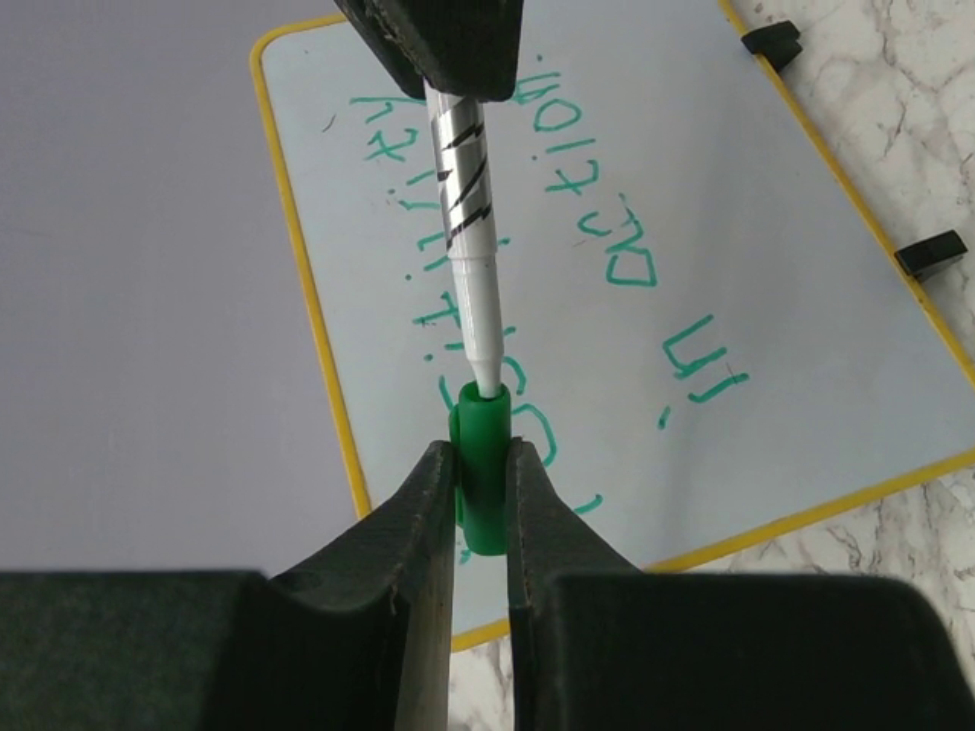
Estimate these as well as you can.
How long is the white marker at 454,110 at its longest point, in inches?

I'd guess 2.3 in.

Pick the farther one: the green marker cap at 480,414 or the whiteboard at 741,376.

That's the whiteboard.

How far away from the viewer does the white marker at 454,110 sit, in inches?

Its depth is about 4.6 in.

